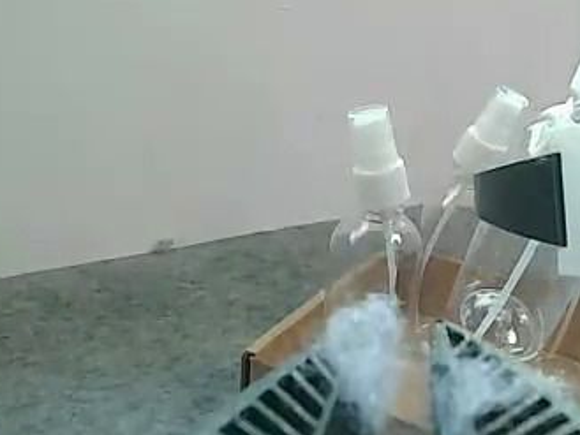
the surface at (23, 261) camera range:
485 millimetres.
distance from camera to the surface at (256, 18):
501 millimetres.
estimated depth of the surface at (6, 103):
450 millimetres.
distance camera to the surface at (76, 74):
463 millimetres.
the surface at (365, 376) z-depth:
125 millimetres.
